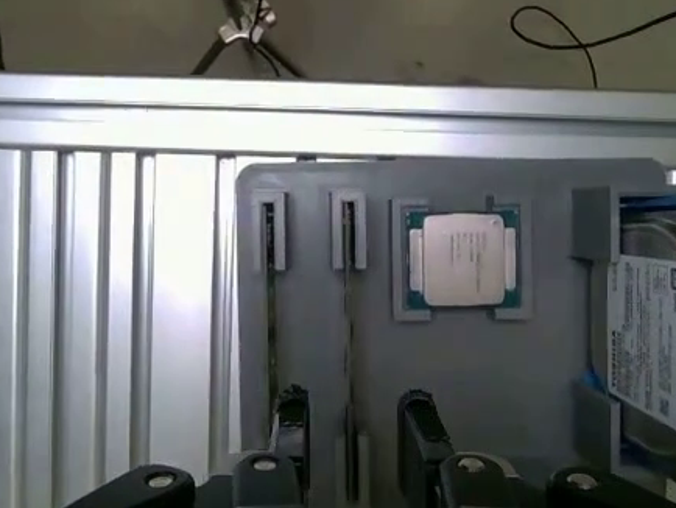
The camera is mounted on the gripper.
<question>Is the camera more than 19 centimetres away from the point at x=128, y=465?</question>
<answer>yep</answer>
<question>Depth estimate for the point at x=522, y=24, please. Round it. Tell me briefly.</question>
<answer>Roughly 115 centimetres from the viewpoint.</answer>
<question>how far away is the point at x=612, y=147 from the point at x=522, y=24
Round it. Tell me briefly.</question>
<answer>It comes to 95 centimetres.</answer>
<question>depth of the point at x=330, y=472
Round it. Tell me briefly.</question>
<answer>Its depth is about 29 centimetres.</answer>
